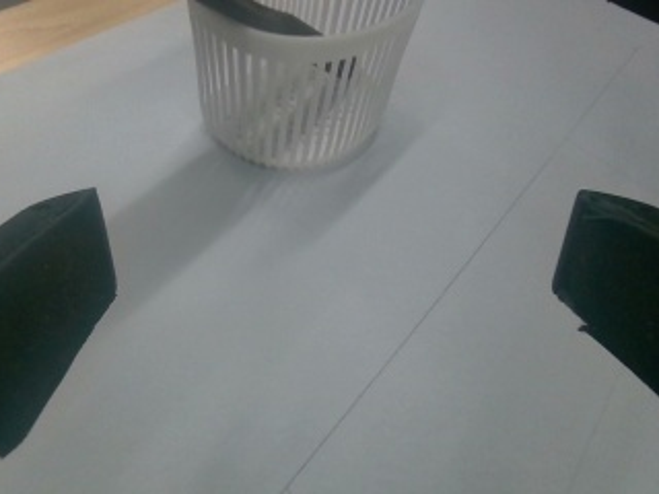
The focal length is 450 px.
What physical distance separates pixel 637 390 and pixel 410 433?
0.124 meters

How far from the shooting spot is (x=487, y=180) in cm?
29.8

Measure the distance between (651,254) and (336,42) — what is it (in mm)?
160

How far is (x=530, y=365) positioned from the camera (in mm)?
230

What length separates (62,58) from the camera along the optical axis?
296 millimetres

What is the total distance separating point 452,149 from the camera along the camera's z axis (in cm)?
30.9

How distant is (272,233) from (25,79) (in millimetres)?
199

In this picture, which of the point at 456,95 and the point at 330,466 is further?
the point at 456,95

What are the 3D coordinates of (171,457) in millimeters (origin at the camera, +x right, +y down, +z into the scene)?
(-64, 86, 177)

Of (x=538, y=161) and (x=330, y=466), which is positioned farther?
(x=538, y=161)

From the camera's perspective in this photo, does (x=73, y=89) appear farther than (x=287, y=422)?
Yes

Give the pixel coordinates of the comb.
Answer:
(266,17)

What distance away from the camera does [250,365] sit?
0.204 m

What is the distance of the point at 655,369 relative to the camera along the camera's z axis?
7.2 cm

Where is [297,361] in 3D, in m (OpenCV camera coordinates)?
(-0.015, 0.054, 0.209)

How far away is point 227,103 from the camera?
0.236 meters

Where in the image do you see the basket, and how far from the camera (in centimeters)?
(301, 79), 20.7 centimeters

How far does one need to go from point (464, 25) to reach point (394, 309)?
29.8 cm

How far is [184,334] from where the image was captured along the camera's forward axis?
207 millimetres
